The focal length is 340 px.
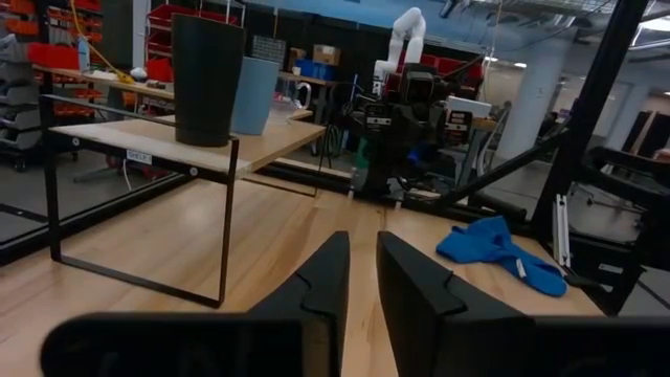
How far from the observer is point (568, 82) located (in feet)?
12.81

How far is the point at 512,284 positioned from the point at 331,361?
1.827 feet

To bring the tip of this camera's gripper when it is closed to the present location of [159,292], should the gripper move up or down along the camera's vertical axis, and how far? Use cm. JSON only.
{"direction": "down", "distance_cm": 8.9}

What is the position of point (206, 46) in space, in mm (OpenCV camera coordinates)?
(-132, -147, 340)

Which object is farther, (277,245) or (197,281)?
(277,245)

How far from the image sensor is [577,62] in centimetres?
384.8

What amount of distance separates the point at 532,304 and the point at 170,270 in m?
0.49

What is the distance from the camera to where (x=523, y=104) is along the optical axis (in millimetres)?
3943

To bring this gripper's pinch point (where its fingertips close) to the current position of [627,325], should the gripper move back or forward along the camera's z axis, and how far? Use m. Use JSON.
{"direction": "back", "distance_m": 0.074}

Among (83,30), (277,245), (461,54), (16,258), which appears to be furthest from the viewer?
(461,54)

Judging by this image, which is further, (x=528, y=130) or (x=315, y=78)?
(x=528, y=130)

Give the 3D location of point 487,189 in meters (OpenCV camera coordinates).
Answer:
(0.371, -0.007, 0.837)

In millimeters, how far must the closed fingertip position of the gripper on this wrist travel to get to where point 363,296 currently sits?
333

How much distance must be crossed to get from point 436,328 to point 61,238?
50.3 centimetres

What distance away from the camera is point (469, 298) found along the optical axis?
0.06m

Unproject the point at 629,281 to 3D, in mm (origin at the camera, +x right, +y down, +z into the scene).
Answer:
(545, 167, 625)

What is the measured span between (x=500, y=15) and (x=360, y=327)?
4.44m

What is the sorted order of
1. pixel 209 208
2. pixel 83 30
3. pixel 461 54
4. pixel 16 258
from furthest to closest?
pixel 461 54 → pixel 83 30 → pixel 209 208 → pixel 16 258

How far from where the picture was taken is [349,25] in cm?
374.1

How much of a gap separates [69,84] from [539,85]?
4.66 metres

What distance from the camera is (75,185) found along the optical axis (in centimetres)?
226.4

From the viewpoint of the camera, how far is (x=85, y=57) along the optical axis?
2.35 meters

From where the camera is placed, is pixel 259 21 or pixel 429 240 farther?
pixel 259 21

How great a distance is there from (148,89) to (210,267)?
7.180 ft

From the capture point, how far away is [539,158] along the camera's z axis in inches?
28.94

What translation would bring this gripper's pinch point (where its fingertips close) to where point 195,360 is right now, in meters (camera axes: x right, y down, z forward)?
(-0.026, -0.001, -0.073)

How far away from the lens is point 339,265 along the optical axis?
0.263ft
